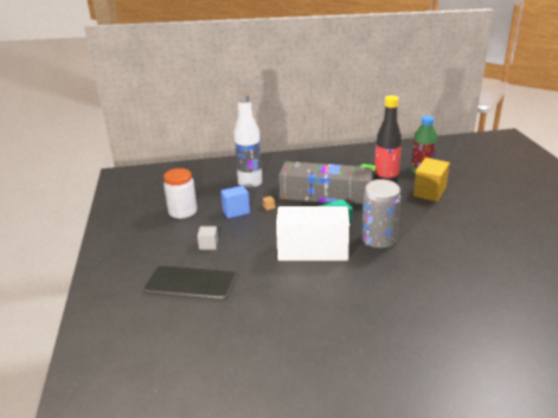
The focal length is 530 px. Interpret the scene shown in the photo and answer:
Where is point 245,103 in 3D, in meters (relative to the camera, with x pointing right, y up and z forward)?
(-0.075, 0.245, 1.226)

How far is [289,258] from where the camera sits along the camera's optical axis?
1.058 metres

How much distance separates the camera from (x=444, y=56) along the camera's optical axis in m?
1.699

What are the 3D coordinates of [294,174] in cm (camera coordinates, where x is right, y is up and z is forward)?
(3.7, 8.1, 123.3)

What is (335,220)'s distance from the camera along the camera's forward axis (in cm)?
101.5

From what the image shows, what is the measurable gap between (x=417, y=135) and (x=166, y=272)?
2.298 feet

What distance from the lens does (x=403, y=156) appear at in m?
1.440

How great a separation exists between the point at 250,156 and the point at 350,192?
258 mm

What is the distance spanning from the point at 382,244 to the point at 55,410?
633 mm

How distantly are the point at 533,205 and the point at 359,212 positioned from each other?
0.418 m

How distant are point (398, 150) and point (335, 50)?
1.810 feet

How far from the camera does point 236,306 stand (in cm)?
95.3

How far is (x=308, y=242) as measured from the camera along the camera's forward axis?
1.034 m

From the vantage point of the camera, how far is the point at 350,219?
1.164m

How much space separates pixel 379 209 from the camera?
3.359 ft

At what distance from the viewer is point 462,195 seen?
1247 mm

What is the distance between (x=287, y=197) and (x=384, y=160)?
24.9cm

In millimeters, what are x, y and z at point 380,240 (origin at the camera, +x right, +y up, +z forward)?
(209, -66, 1062)
